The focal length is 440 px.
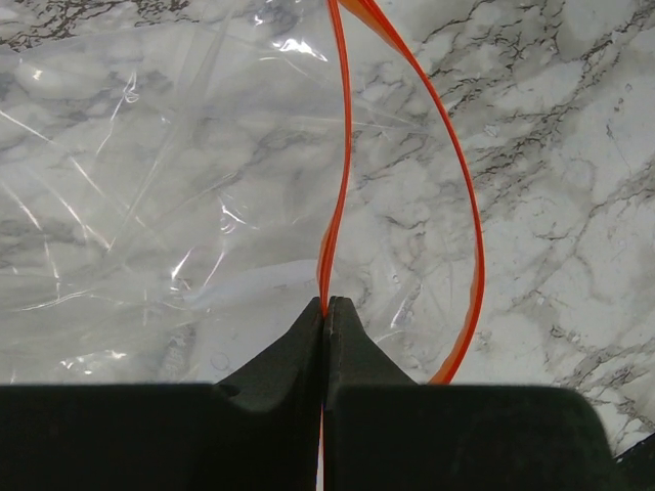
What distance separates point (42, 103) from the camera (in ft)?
0.72

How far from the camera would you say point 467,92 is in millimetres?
276

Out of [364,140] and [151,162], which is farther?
[364,140]

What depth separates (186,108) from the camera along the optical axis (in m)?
0.23

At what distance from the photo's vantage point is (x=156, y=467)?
1.19 inches

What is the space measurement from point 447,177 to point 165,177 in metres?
0.17

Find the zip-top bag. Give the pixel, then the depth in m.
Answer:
(117, 205), 0.230 m

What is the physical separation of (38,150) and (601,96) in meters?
0.35

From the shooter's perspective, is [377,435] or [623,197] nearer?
[377,435]

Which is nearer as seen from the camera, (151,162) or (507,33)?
(151,162)

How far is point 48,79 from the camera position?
0.22m

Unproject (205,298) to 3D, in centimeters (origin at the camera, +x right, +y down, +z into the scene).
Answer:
(-6.6, 2.9, 24.5)

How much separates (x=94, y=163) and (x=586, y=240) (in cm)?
31.7

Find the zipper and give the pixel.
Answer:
(348,153)

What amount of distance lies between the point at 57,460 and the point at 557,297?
332 millimetres

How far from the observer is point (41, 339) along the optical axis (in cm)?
22.6

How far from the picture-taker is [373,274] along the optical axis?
270 millimetres

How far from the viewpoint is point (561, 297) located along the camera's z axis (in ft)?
1.01

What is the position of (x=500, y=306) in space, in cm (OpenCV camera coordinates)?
(11.8, 4.2, 29.6)
